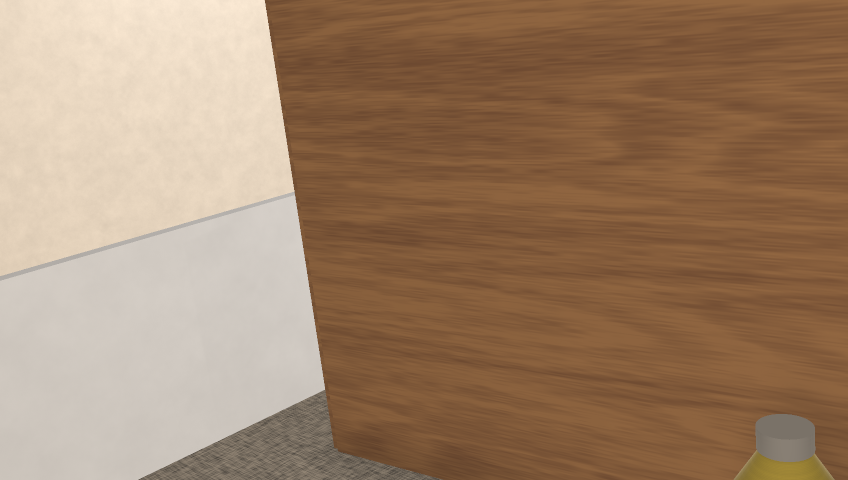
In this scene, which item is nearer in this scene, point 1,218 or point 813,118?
point 813,118

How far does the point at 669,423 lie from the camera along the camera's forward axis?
599 millimetres

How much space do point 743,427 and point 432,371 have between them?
23.7 centimetres

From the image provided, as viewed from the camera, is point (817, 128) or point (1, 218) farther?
point (1, 218)

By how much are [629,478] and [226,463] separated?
1.179 feet

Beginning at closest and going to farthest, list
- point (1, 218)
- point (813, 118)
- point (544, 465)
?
point (813, 118) → point (544, 465) → point (1, 218)

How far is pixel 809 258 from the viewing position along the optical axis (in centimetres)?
51.7

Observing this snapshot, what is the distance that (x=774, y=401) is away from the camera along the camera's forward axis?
552mm

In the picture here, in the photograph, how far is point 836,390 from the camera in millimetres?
528

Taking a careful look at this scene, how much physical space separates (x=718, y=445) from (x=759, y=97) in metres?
0.220

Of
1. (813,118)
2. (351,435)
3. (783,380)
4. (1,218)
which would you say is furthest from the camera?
(1,218)

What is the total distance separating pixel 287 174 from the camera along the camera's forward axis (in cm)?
377.5

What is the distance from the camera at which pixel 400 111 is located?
66.0 centimetres

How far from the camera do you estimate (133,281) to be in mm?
1064

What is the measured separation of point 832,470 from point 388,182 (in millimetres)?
349

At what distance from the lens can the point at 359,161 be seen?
697mm

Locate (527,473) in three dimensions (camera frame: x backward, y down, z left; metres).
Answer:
(-0.683, 0.172, -0.076)

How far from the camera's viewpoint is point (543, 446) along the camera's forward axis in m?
0.667

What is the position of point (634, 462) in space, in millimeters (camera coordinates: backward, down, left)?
(-624, 150, -142)

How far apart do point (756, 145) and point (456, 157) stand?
0.205 meters

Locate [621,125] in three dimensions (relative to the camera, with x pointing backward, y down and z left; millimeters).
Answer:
(-562, -69, -120)

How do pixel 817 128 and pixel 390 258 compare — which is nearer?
pixel 817 128

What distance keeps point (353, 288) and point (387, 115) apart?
0.149m
